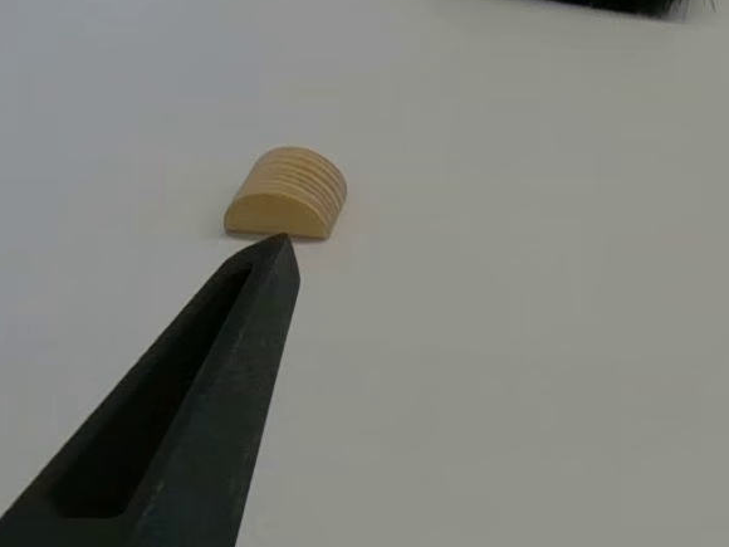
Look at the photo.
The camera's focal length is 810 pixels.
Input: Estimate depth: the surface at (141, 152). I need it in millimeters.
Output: About 344 mm
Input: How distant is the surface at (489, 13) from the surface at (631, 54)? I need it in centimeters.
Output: About 8.6 cm
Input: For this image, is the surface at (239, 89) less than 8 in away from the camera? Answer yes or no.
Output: No
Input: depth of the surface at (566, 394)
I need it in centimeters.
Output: About 22.6 cm
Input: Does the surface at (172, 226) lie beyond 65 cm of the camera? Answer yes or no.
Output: No
